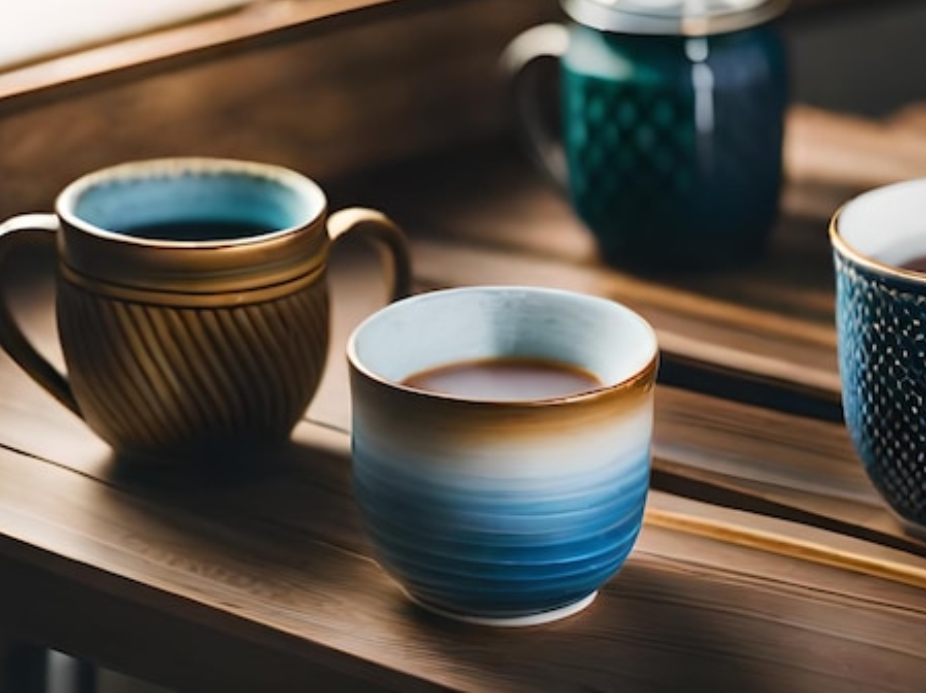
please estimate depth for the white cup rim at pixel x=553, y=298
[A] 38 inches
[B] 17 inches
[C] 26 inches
[A] 38 inches

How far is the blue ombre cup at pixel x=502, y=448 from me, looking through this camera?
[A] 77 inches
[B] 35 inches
[B] 35 inches

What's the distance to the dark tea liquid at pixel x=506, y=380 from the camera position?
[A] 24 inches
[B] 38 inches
[B] 38 inches

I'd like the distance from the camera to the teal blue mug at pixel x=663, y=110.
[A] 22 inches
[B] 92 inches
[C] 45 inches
[C] 45 inches

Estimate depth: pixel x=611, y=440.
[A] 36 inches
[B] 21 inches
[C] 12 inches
[A] 36 inches

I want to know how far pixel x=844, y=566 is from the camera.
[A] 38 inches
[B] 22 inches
[A] 38 inches

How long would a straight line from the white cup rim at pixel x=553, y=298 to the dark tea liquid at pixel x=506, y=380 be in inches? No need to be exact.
1 inch

